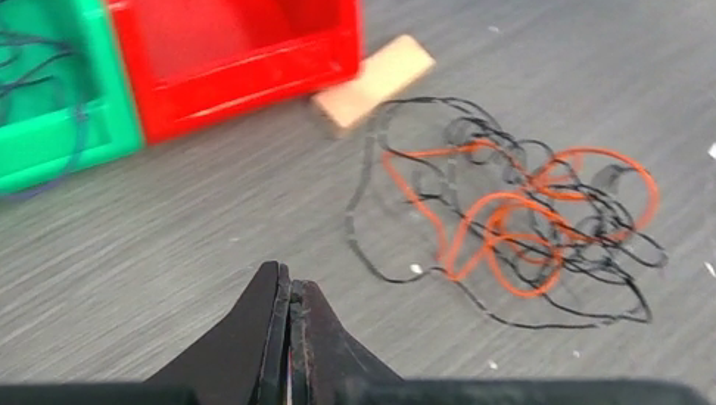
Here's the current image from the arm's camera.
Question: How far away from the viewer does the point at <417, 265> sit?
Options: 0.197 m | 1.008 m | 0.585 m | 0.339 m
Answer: 0.339 m

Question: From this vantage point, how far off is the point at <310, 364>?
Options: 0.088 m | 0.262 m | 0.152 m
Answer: 0.088 m

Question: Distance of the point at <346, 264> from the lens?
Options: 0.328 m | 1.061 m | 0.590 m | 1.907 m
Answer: 0.328 m

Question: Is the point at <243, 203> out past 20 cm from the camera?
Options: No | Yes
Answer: Yes

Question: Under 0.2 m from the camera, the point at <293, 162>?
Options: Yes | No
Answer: No

